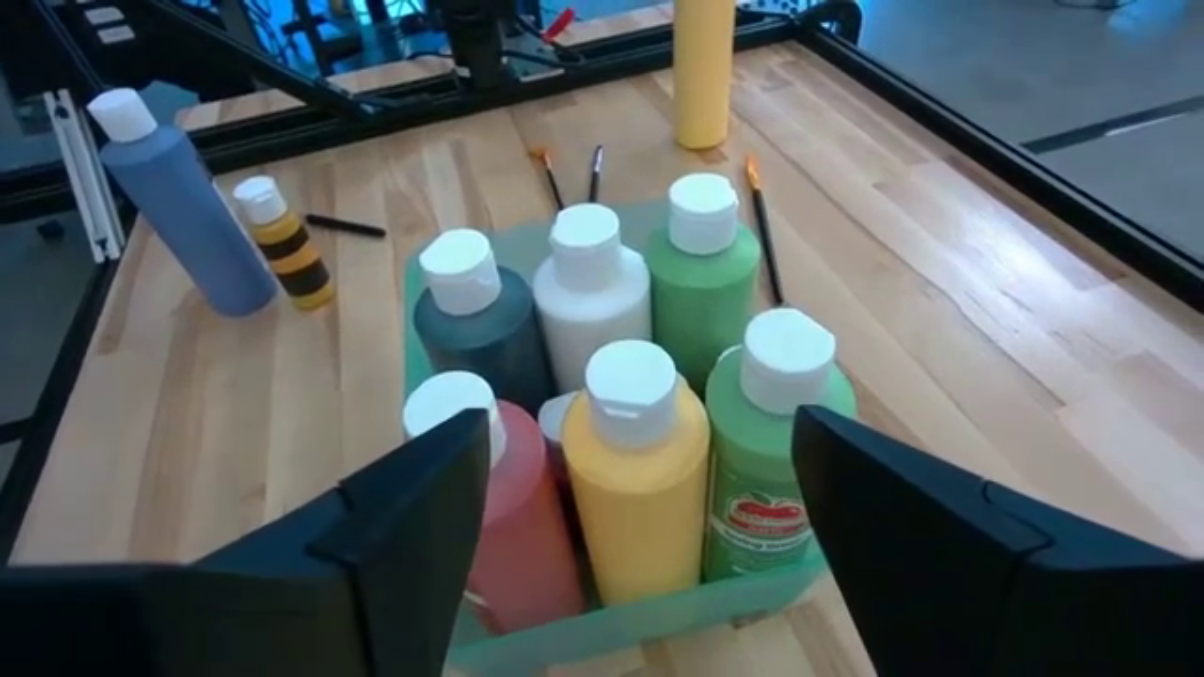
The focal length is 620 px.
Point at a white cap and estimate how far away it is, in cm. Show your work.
Location: (458, 262)
Endpoints: (447, 231), (473, 311)
Apparent size = √((473 - 447)² + (311 - 231)²) = 84 px
Physical size ≈ 3.3 cm
Distance = focal length · physical size / apparent size = 620 · 3.3 / 84 = 24.4 cm
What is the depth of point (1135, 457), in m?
0.32
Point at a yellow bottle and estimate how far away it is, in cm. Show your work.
Location: (636, 431)
Endpoints: (573, 483), (707, 452)
Apparent size = √((707 - 573)² + (483 - 452)²) = 138 px
Physical size ≈ 4.4 cm
Distance = focal length · physical size / apparent size = 620 · 4.4 / 138 = 19.8 cm
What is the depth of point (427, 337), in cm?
24.3
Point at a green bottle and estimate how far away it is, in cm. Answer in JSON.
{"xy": [776, 375], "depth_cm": 18.2}
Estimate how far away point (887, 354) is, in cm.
38.6
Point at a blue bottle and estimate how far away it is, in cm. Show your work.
Location: (147, 153)
Endpoints: (150, 223), (209, 179)
Apparent size = √((209 - 150)² + (223 - 179)²) = 74 px
Physical size ≈ 4.7 cm
Distance = focal length · physical size / apparent size = 620 · 4.7 / 74 = 39.4 cm
